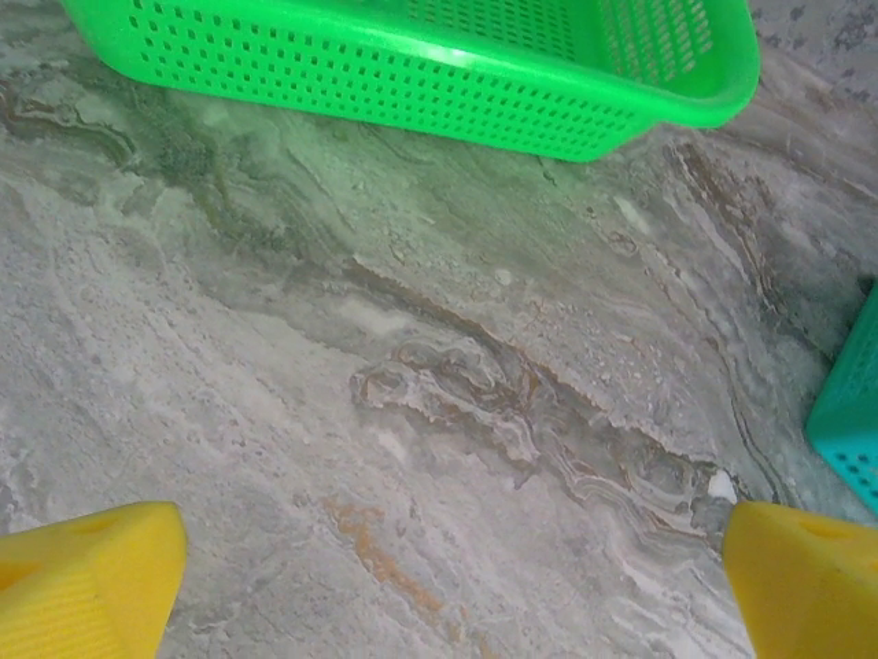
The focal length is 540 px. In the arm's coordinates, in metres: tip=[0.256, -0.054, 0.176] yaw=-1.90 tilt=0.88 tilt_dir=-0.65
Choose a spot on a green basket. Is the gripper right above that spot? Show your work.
Green basket: pixel (412, 69)
Going straight down, the gripper lands at: (323, 537)
Gap right in the picture ≈ 0.013 m
Gap up in the picture ≈ 0.200 m
Picture right, in the arm's axes = (cos(yaw), sin(yaw)) = (cos(-1.90), sin(-1.90)) = (-0.323, -0.946)
Picture up, in the arm's axes = (-sin(yaw), cos(yaw)) = (0.946, -0.323)
Move = gap right × picture right + gap up × picture up = 0.013 × (-0.323, -0.946) + 0.200 × (0.946, -0.323) = (0.185, -0.077) m
New position = tip + move = (0.256, -0.054) + (0.185, -0.077) = (0.441, -0.131) m
Length of the move = √(0.185² + (-0.077)²) = 0.200 m
Lined up (within 0.02 m)? 0.200 ≥ 0.02, so no
